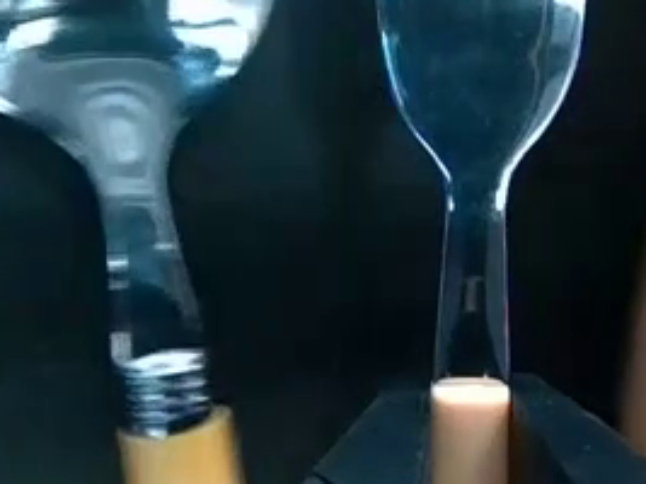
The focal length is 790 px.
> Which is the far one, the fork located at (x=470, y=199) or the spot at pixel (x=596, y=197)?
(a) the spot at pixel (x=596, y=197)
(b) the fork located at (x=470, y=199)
a
